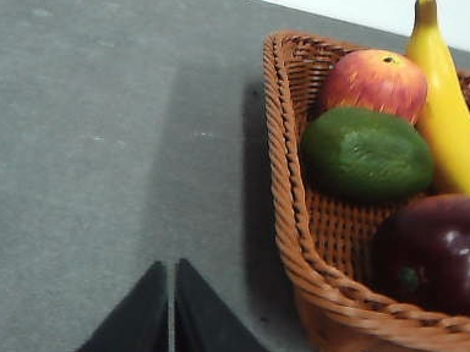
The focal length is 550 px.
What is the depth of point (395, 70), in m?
0.377
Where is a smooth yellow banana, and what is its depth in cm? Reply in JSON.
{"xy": [457, 132], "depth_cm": 37.5}
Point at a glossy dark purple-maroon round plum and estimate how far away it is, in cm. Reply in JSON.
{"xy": [448, 253], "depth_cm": 25.0}
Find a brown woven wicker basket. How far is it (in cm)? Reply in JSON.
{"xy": [383, 339], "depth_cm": 21.0}
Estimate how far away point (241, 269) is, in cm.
29.6
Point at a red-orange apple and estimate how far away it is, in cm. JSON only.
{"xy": [373, 83], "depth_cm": 37.1}
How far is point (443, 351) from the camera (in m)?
0.206
